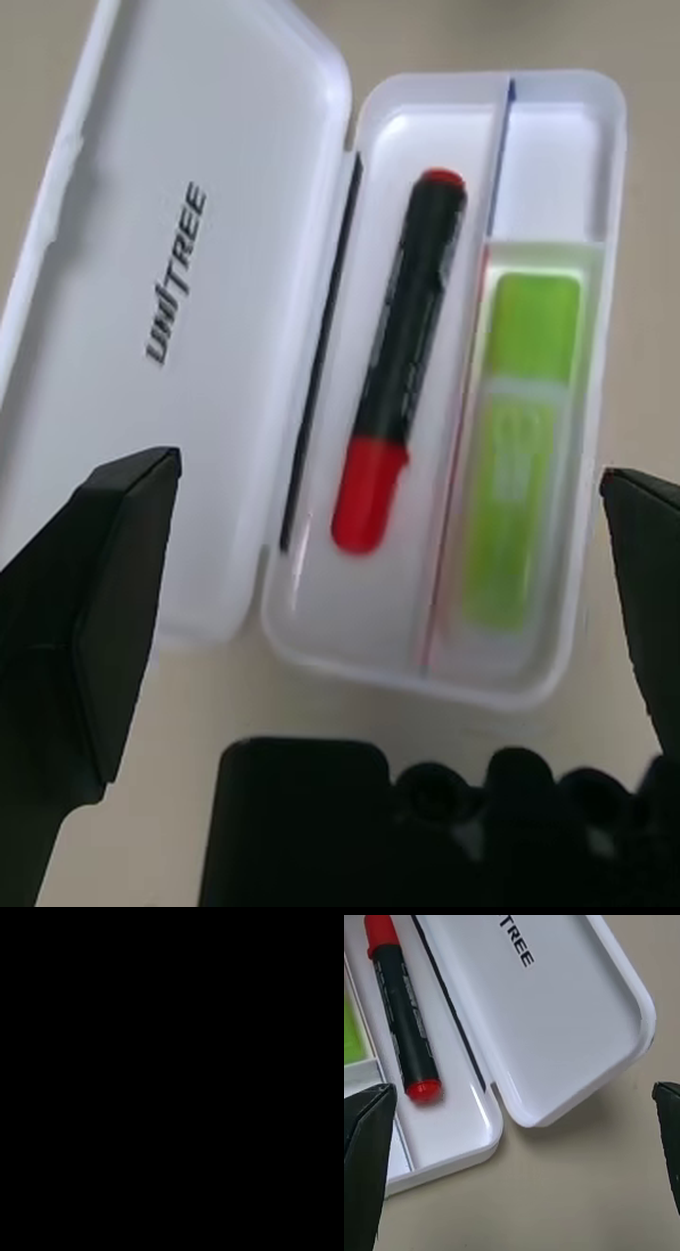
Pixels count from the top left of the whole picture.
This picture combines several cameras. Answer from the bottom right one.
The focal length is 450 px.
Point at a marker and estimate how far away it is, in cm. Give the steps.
Pixel: (400, 1005)
Endpoints: (386, 1011), (416, 1002)
Size in the image = sqrt((416 - 386)^2 + (1011 - 1002)^2) = 31 px
Actual size: about 1.6 cm
Depth = focal length * actual size / size in the image = 450 * 1.6 / 31 = 23.2 cm
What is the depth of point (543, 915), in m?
0.197
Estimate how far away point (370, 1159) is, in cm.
10.1
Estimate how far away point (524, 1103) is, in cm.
20.7
